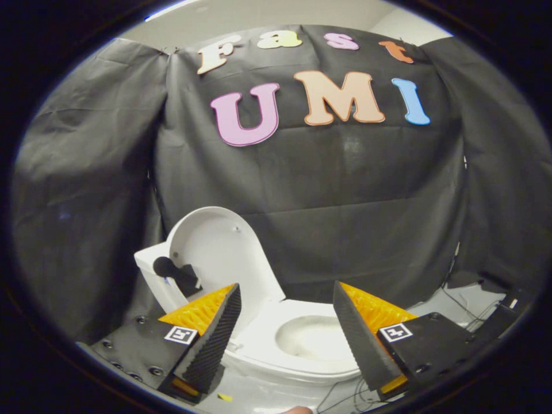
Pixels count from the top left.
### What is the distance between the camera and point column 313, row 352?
417 millimetres.

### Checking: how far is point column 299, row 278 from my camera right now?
779 millimetres.

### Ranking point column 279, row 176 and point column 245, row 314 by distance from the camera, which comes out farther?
Point column 279, row 176.

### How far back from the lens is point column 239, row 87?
667 millimetres.

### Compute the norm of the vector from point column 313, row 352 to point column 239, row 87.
1211 millimetres.

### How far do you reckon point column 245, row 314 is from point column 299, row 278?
365 millimetres.

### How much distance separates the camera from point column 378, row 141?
647 millimetres.

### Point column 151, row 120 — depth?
663 millimetres.

